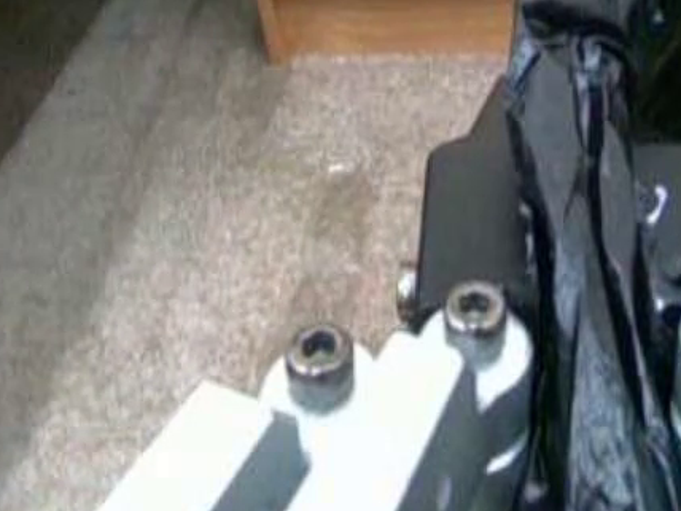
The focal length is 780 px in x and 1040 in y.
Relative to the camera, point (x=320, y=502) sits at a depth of 0.076 m.
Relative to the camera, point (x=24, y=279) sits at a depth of 0.656 m.
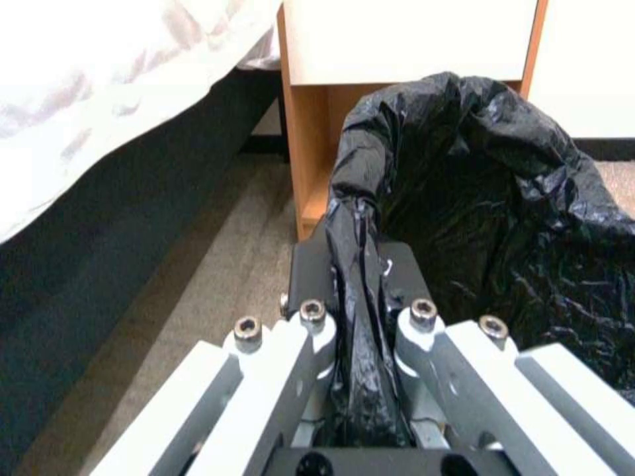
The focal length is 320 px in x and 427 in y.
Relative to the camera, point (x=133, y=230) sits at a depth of 0.363 m.
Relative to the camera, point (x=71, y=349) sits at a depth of 0.298 m.
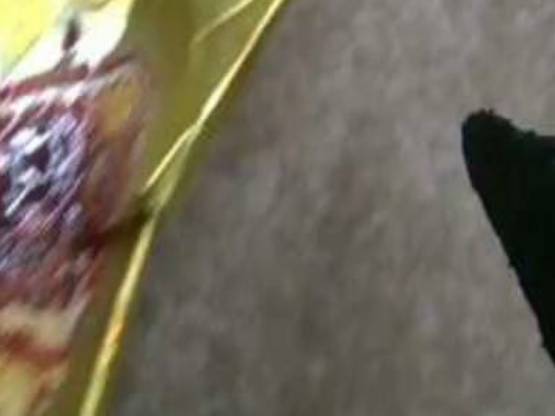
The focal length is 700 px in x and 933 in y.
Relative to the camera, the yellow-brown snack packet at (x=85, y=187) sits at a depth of 0.120 m.
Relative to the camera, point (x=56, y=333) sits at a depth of 0.113 m.
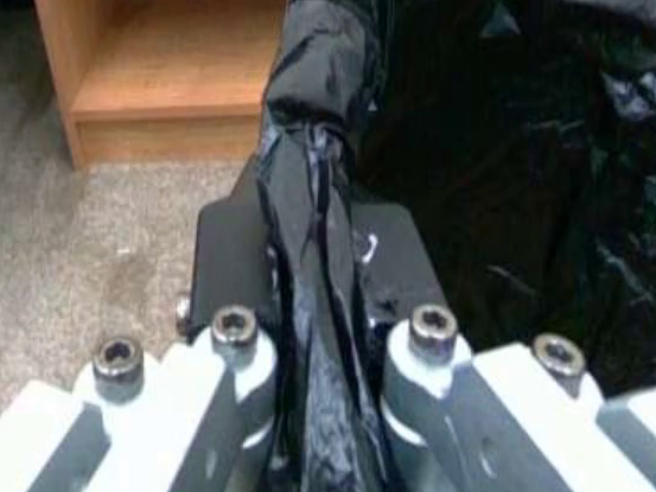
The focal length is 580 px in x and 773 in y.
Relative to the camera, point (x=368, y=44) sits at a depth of 0.146 m.
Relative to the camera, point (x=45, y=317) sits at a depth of 0.579 m.
